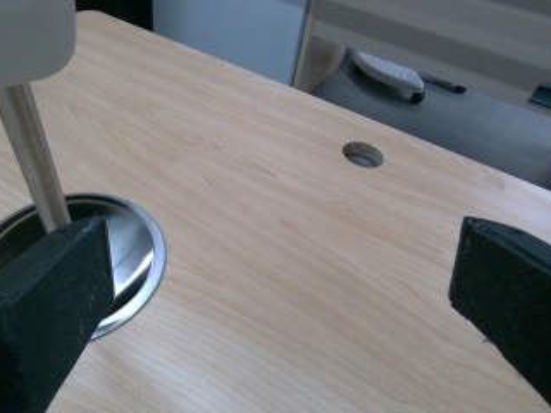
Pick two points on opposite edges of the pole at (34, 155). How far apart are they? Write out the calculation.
Real span: about 1.7 cm
Opposite edges: (19, 161), (48, 151)
Apparent span = sqrt((48 - 19)^2 + (161 - 151)^2) = 31 px
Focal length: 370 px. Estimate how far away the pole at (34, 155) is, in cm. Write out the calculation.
Depth = focal length * real span / apparent span = 370 * 1.7 / 31 = 20.3 cm
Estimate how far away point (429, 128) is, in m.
1.667
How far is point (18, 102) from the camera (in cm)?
19.2
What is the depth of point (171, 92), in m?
0.491
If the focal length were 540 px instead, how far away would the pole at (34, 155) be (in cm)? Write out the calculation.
Depth = focal length * real span / apparent span = 540 * 1.7 / 31 = 29.6 cm
